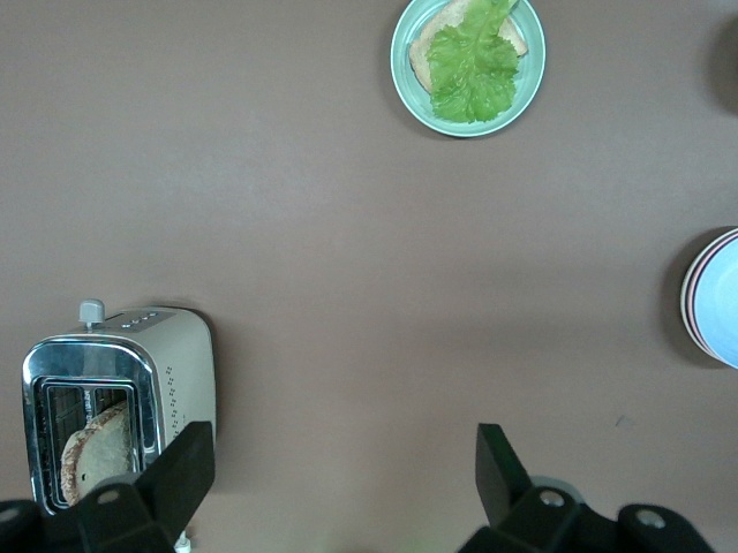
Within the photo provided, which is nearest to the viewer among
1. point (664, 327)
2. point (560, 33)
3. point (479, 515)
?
point (560, 33)

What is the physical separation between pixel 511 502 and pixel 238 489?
2.223ft

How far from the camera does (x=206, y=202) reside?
62.1 cm

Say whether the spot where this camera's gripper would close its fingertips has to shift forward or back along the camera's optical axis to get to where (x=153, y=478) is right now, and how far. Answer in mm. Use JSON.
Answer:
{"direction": "back", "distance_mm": 49}

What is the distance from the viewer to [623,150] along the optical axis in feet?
1.970

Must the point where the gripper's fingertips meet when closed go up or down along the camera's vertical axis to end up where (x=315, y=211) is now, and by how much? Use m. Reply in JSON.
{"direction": "up", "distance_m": 0.159}

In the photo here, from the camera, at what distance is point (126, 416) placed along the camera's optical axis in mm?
489

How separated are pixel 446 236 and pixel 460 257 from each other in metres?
0.035

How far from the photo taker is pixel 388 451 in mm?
672

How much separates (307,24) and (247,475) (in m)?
0.653

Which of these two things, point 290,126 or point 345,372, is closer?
point 290,126

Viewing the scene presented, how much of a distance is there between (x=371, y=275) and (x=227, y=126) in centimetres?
28.4

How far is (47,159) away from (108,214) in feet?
0.362

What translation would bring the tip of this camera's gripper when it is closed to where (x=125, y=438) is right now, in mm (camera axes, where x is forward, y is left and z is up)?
(328, 264, -112)

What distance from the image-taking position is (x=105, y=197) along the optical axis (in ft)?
2.043

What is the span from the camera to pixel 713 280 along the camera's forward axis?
606 millimetres

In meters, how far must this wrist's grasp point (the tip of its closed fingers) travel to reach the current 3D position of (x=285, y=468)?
0.575

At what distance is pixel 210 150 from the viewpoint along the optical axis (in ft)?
2.003

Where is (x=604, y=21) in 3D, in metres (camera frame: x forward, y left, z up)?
(0.577, -0.302, 0.339)

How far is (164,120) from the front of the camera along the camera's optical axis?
1.987 ft

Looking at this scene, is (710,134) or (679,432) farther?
(679,432)

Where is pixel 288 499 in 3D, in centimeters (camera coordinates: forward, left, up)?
(68.8, 13.0, -33.7)

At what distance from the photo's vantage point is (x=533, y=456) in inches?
26.34

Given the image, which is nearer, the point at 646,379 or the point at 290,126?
the point at 290,126

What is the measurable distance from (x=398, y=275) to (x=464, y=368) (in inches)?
6.54

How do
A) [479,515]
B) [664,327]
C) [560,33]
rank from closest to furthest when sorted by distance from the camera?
1. [560,33]
2. [664,327]
3. [479,515]

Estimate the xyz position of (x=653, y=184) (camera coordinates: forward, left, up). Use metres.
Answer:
(0.607, -0.384, 0.132)
